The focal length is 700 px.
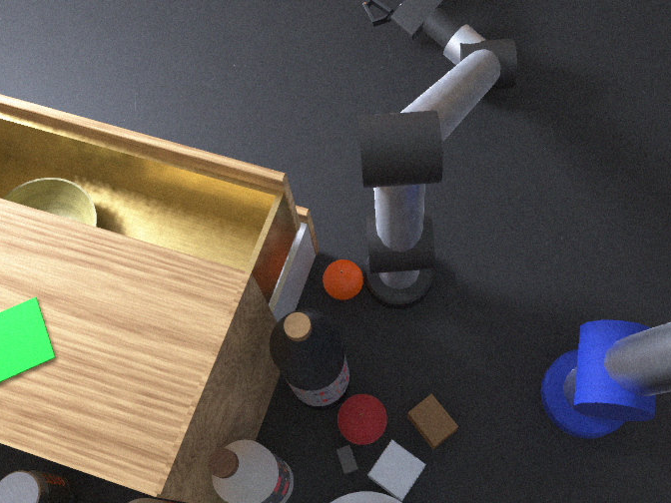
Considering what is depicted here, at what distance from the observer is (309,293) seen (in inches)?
44.84

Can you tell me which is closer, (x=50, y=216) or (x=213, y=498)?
(x=50, y=216)

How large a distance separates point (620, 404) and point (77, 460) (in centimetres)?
61.4

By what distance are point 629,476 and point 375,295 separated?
1.497 feet

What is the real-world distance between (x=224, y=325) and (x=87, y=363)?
0.15 m

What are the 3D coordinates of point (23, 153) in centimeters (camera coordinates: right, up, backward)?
(-45.0, 14.2, -104.8)

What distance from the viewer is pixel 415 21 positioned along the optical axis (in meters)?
1.22

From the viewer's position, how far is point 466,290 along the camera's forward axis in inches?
44.12

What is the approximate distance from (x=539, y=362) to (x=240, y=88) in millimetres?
716

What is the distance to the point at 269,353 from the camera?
98.8 centimetres

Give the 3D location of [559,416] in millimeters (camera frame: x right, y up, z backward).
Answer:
(325, -240, -1002)

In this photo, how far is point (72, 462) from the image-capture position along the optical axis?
0.74 m

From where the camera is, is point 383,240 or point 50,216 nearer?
point 50,216

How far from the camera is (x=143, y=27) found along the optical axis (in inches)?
53.83

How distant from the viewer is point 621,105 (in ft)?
4.04

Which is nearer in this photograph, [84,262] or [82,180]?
[84,262]

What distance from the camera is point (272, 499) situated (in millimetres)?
917

